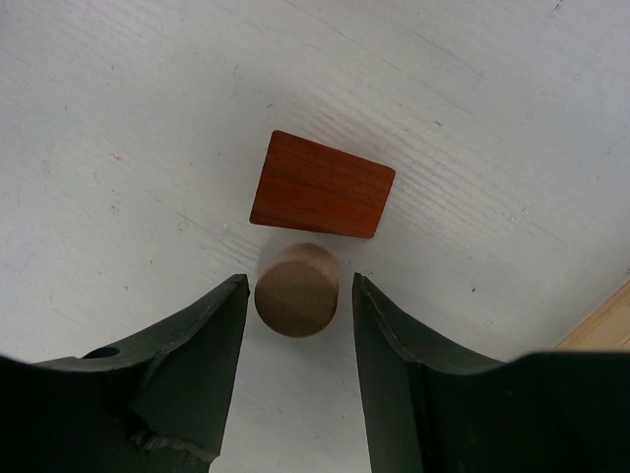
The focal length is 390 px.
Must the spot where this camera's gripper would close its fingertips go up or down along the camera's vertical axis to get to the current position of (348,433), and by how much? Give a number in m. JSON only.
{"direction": "down", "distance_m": 0.071}

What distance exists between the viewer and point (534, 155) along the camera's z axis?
14.8cm

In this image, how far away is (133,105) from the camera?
15.8 cm

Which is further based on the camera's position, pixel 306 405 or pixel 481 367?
pixel 306 405

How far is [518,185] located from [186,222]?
0.14m

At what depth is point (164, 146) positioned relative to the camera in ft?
0.52

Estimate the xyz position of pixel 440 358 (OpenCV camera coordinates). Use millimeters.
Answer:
(24, 22, 72)

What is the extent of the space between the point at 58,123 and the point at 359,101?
5.00 inches

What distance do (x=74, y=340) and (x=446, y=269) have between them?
17.3cm

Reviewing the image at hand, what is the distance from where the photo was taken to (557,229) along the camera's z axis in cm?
15.2

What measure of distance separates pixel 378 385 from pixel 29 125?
0.18 metres

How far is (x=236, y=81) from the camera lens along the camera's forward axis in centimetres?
15.2

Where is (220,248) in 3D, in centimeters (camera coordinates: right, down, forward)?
(-4.1, 0.3, 16.6)

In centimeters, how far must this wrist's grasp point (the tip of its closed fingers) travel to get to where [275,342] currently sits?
3.7

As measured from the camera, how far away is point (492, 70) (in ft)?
0.47

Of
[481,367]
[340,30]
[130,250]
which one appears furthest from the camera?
[130,250]

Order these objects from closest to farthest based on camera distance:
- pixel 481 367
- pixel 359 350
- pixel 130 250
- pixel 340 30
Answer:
pixel 481 367, pixel 359 350, pixel 340 30, pixel 130 250

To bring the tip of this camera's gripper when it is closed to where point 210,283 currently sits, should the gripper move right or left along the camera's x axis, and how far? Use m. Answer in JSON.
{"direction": "left", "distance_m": 0.040}

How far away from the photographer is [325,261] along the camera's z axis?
0.481 feet

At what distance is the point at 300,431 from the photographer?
0.18 metres

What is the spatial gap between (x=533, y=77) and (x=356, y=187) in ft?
0.26

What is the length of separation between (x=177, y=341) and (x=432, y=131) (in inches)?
4.70

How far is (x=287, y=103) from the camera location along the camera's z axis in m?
0.15

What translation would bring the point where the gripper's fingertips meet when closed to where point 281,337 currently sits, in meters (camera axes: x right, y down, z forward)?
(-0.009, 0.026, 0.021)

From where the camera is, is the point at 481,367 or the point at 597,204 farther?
the point at 597,204

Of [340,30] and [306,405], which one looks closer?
[340,30]

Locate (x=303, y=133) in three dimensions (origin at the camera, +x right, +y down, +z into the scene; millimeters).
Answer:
(-5, -43, 154)
